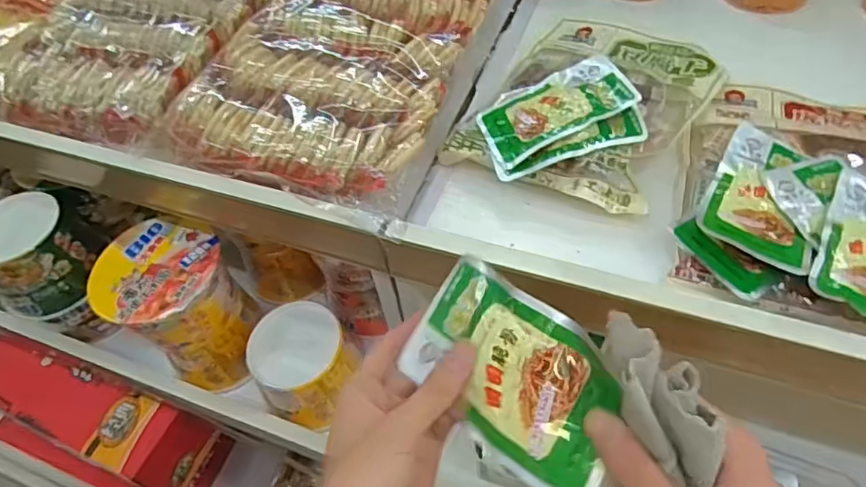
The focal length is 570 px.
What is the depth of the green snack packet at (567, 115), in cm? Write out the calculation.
Edge pixels: (487, 145), (624, 74)
Real size ≈ 15.4 cm
Size in pixels = √((624 - 487)² + (145 - 74)²) = 154 px
Depth = focal length × real size / size in pixels = 570 × 15.4 / 154 = 57.0 cm
